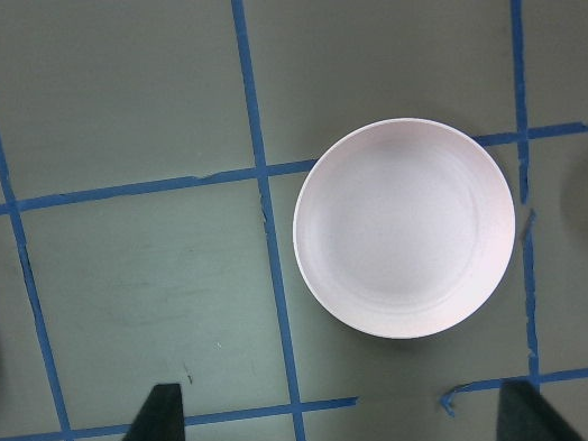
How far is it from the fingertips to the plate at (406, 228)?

The plate sits 34.8 centimeters from the gripper's fingertips.

